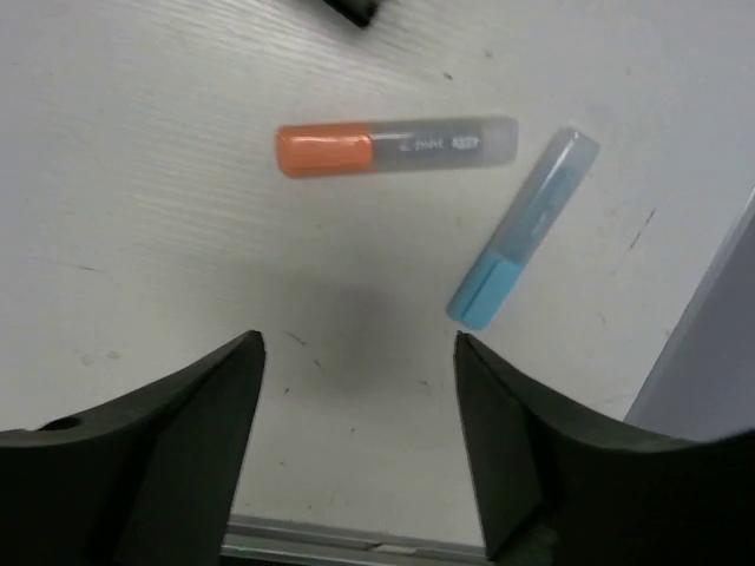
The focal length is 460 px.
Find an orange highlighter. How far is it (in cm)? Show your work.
Location: (313, 150)
Endpoints: (276, 152), (516, 141)
Span in the image = sqrt((516 - 276)**2 + (152 - 141)**2) = 240 px
True span ~ 12.1 cm
Distance = focal length * true span / span in the image = 460 * 12.1 / 240 = 23.2 cm
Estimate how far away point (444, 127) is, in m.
0.227
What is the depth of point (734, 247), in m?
0.279
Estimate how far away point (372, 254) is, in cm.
25.5
